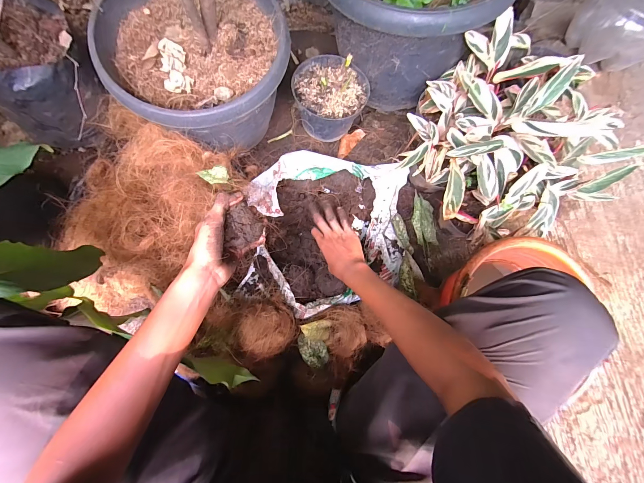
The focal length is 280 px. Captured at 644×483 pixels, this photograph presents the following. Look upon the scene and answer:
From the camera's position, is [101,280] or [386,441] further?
[101,280]

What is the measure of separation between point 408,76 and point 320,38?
1.267 feet

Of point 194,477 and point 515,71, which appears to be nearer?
point 194,477

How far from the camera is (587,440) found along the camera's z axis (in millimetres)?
638

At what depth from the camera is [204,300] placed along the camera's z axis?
13.83 inches

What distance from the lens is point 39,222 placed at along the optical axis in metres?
0.57

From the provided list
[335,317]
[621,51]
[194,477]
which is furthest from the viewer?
[621,51]

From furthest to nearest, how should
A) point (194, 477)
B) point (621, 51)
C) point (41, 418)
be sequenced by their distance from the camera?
1. point (621, 51)
2. point (194, 477)
3. point (41, 418)

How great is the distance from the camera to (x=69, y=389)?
0.30 m

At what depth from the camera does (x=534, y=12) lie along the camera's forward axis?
97.1cm

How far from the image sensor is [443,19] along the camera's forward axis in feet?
1.54

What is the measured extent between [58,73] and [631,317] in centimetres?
137.4

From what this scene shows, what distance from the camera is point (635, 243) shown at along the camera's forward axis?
72.0cm

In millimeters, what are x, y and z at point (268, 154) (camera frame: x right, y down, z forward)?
(-137, -223, 726)

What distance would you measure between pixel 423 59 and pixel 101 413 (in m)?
0.74

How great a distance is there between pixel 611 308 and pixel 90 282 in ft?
4.20

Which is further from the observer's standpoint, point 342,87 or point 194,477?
point 342,87

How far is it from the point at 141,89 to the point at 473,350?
0.65 m

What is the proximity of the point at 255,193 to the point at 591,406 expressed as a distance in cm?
92.2

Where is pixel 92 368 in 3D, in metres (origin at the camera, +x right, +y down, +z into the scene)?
(-0.262, 0.145, 0.321)

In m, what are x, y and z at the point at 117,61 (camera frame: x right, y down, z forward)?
(-0.368, -0.325, 0.508)

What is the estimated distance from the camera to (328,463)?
40.9 cm

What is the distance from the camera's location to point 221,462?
15.04 inches
